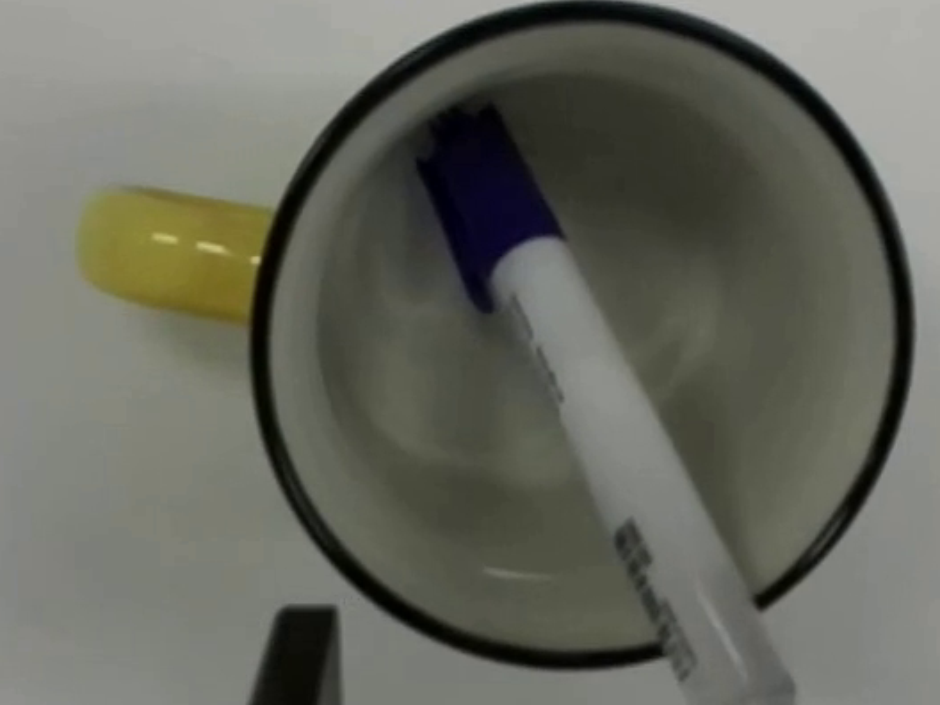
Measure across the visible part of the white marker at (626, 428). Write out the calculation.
Actual size ~ 1.4 cm
Endpoints: (574, 456), (656, 413)
Apparent size = sqrt((656 - 574)**2 + (456 - 413)**2) = 93 px
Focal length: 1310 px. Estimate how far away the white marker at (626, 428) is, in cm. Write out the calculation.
Distance = focal length * actual size / apparent size = 1310 * 1.4 / 93 = 19.7 cm
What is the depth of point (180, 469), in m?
0.273
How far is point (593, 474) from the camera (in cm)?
20.3
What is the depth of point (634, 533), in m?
0.195
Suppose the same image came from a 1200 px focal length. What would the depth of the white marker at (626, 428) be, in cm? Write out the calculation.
Distance = focal length * actual size / apparent size = 1200 * 1.4 / 93 = 18.1 cm
